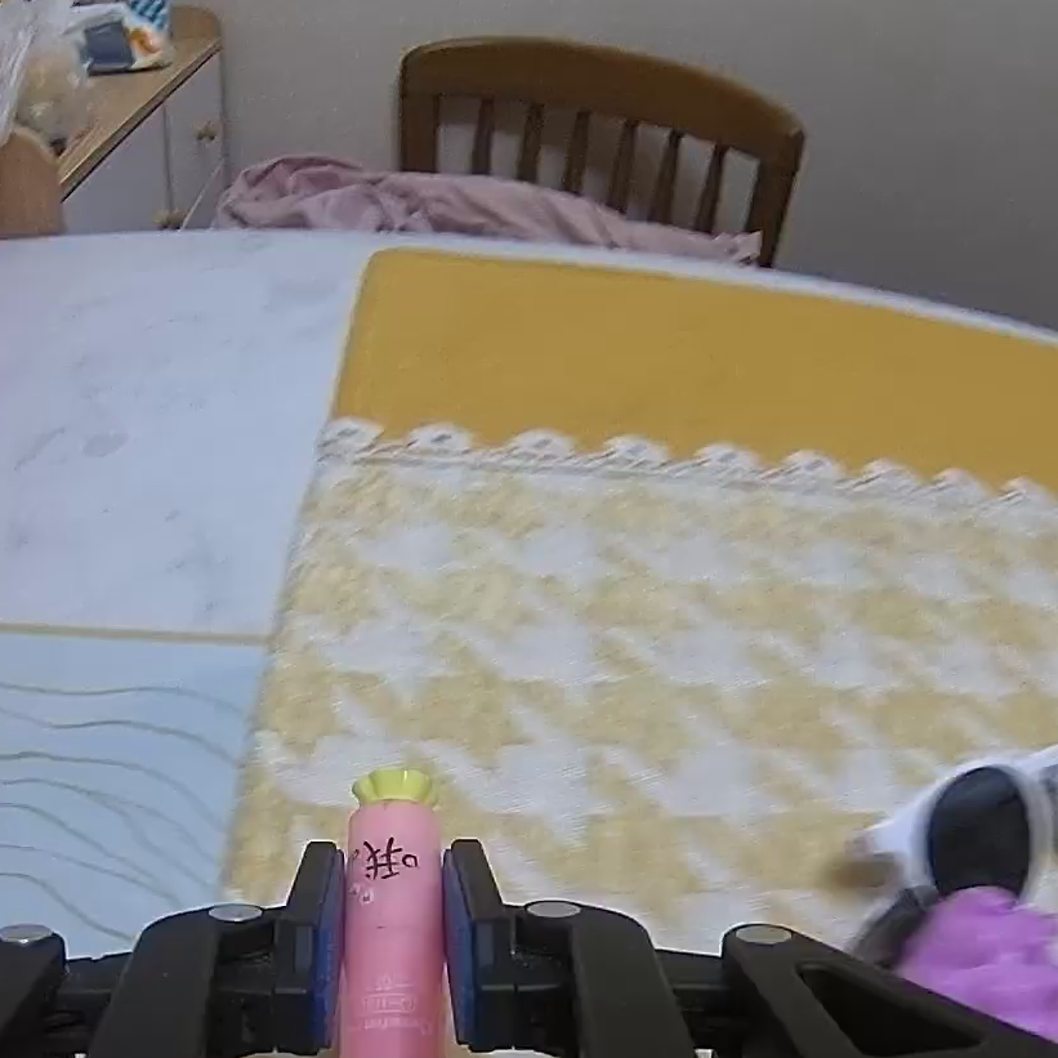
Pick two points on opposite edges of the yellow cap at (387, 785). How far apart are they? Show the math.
Real size ≈ 1.3 cm
Endpoints: (352, 786), (433, 785)
Size in pixels = √((433 − 352)² + (786 − 785)²) = 81 px
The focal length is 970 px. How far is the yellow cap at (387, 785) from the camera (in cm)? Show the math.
Depth = focal length × real size / size in pixels = 970 × 1.3 / 81 = 15.6 cm
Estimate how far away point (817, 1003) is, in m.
0.078
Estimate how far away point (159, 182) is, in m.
0.732
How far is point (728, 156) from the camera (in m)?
0.903
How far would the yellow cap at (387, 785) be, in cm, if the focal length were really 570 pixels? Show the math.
Depth = focal length × real size / size in pixels = 570 × 1.3 / 81 = 9.1 cm
